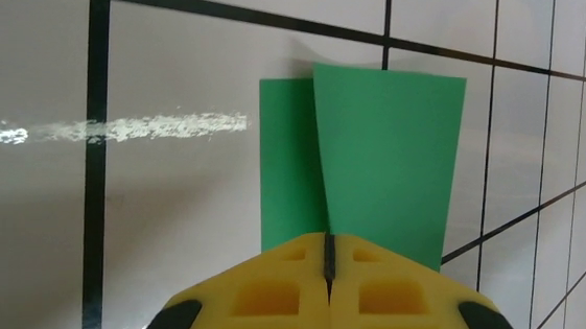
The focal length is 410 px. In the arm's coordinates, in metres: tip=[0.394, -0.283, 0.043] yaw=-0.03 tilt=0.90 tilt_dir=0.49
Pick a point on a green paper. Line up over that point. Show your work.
Green paper: pixel (295, 212)
Where the gripper would land: (245, 222)
Offset right in the picture: about 0.019 m
Offset up in the picture: about -0.001 m
Picture right, in the arm's axes = (cos(yaw), sin(yaw)) = (cos(-0.03), sin(-0.03)) = (1.000, -0.030)
Picture up, in the arm's axes = (-sin(yaw), cos(yaw)) = (0.030, 1.000)
Move = offset right * picture right + offset up * picture up = 0.019 * (1.000, -0.030) + (-0.001) * (0.030, 1.000) = (0.019, -0.002) m
New position = tip + move = (0.394, -0.283) + (0.019, -0.002) = (0.413, -0.285) m
Length of the move = sqrt(0.019^2 + (-0.002)^2) = 0.019 m
Lined up before moving (within 0.02 m)? 0.019 < 0.02, so yes
